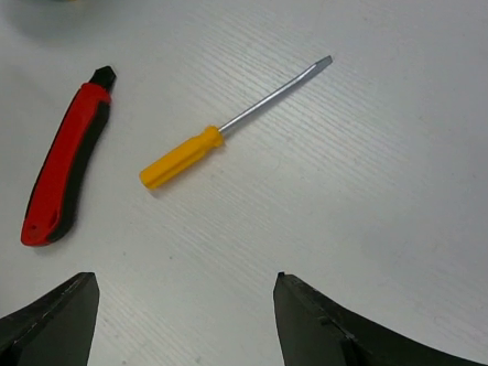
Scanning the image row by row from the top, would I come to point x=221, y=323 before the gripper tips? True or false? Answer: false
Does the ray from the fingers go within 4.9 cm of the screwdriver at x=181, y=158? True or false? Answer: false
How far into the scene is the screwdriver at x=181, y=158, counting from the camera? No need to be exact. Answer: roughly 31 cm
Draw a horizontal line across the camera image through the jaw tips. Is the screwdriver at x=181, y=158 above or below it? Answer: above
